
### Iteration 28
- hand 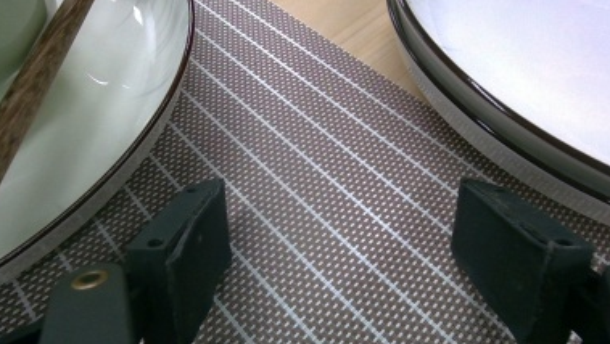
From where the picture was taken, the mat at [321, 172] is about 12 cm away.
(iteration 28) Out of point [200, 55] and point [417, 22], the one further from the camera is point [200, 55].

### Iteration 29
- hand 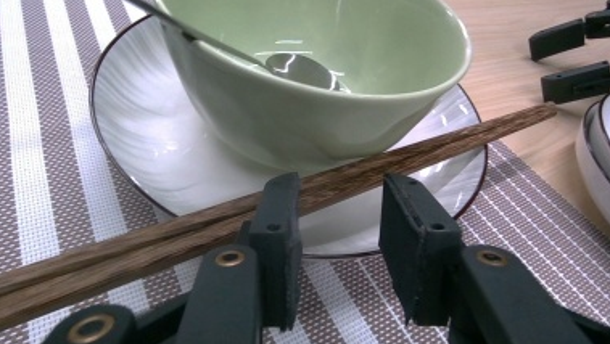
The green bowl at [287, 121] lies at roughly 11 cm from the camera.

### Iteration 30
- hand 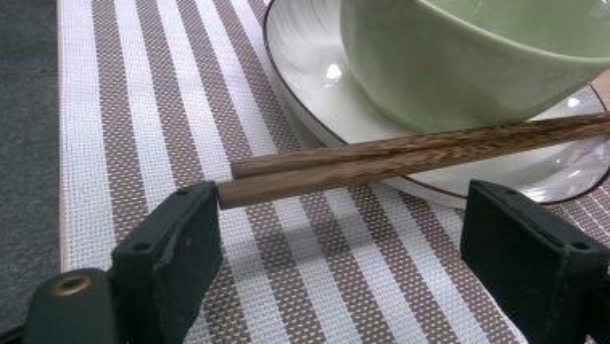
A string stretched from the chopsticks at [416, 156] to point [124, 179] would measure 11 cm.
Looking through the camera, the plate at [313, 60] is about 19 cm away.
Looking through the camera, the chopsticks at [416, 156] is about 11 cm away.
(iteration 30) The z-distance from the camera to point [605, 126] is 16 cm.
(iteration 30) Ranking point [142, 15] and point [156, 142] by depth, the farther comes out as point [142, 15].
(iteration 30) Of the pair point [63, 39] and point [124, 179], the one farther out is point [63, 39].
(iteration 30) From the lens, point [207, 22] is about 21 cm away.
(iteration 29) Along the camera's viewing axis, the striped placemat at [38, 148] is 15 cm out.
